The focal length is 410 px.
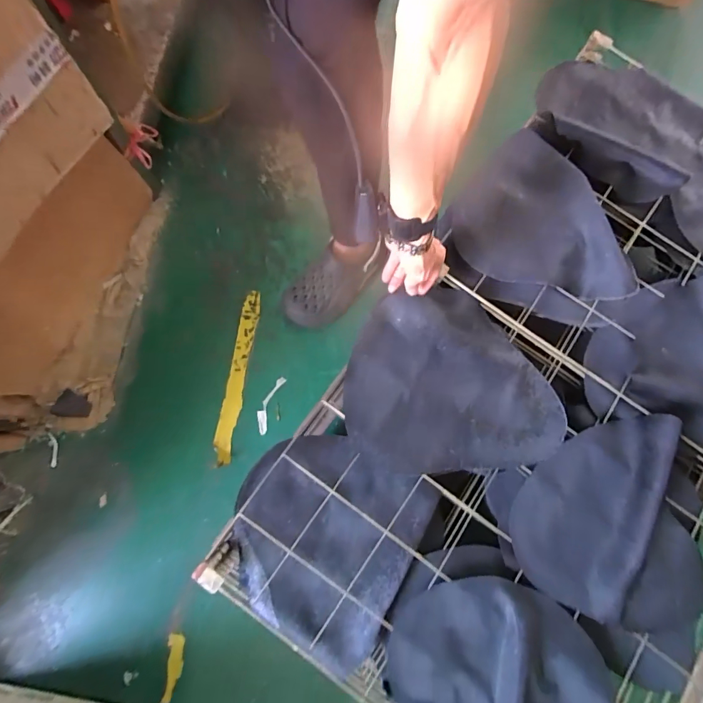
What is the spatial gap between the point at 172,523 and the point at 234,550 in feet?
0.88

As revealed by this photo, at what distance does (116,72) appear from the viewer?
0.99 metres

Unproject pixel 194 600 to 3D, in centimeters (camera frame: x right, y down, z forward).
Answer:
(-31.6, 49.9, 82.6)

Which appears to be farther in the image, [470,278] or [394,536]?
[470,278]

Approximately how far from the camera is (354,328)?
943mm

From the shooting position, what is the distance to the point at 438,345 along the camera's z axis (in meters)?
0.68

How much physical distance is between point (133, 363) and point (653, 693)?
1116mm

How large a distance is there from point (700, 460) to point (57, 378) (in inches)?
48.24

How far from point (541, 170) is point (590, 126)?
167 millimetres

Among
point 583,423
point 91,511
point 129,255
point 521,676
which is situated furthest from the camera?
point 129,255

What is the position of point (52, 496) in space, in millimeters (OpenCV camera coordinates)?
(-617, 298, 848)

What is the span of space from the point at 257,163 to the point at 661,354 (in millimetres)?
951

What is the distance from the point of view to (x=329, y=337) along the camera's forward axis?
922 millimetres

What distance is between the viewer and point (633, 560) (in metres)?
0.61

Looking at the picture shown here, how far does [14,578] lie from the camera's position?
0.81 meters

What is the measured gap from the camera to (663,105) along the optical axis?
32.21 inches

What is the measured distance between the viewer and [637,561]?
0.61 meters

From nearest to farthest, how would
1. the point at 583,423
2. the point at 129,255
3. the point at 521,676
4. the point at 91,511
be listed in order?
1. the point at 521,676
2. the point at 583,423
3. the point at 91,511
4. the point at 129,255

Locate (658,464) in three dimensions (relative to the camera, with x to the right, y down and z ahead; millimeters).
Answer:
(477, 175, 639)

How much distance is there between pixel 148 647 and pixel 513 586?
710mm

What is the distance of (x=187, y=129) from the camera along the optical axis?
1027mm

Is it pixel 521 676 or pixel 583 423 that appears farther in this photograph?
pixel 583 423

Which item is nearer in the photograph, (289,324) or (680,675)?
(680,675)
